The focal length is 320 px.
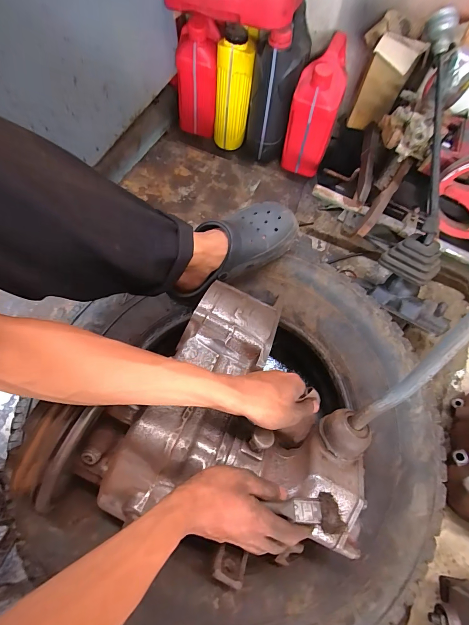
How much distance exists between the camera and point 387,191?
0.719 meters

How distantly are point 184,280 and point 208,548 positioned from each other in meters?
0.415

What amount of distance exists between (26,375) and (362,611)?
50.4cm

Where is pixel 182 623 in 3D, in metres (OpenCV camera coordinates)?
(-0.068, 0.406, 0.412)

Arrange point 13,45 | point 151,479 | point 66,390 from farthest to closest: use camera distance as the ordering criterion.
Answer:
1. point 13,45
2. point 151,479
3. point 66,390

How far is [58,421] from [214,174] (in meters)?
0.809

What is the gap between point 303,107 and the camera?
2.542ft

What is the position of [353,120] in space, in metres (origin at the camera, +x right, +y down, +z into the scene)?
(0.315, -0.509, 0.837)

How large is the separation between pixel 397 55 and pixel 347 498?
868 millimetres

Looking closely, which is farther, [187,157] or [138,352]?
[187,157]

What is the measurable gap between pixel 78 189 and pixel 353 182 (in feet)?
2.569

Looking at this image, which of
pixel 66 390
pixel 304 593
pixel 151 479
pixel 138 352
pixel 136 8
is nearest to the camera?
pixel 66 390

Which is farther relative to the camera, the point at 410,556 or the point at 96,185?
the point at 410,556

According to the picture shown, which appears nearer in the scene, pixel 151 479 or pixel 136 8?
pixel 151 479

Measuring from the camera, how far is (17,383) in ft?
0.952

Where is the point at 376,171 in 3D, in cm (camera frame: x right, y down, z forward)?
(36.9, -36.7, 82.0)

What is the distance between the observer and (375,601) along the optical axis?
16.41 inches

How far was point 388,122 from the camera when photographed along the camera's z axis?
678 millimetres

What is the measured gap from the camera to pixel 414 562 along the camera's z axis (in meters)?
0.433

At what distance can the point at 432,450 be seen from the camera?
494mm

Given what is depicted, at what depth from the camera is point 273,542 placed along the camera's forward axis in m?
0.340

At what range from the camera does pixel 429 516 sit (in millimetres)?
456

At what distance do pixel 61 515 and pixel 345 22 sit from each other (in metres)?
1.184
